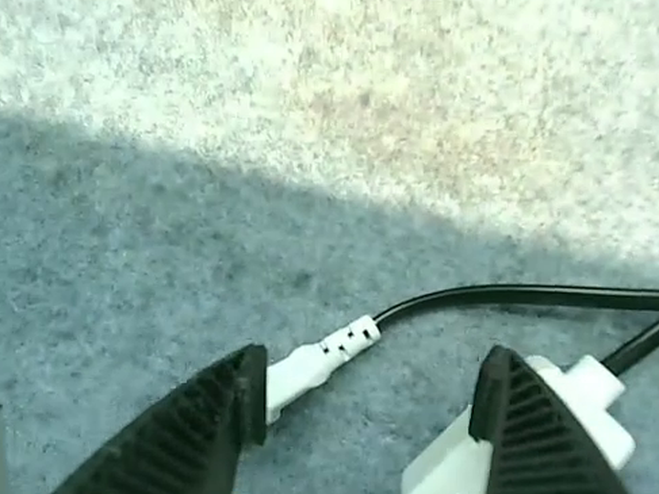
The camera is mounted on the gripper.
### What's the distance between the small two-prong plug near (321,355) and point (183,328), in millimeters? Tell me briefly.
From the small two-prong plug near (321,355) to point (183,328) it is 41 mm.

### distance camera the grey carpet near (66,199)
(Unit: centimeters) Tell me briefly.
In camera coordinates, the grey carpet near (66,199) has a depth of 17.5 cm.

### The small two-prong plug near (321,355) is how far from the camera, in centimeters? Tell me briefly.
Looking through the camera, the small two-prong plug near (321,355) is about 15.8 cm away.

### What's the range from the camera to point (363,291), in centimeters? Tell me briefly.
Relative to the camera, point (363,291) sits at a depth of 16.2 cm.

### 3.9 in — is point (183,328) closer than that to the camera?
no

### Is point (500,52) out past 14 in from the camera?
no

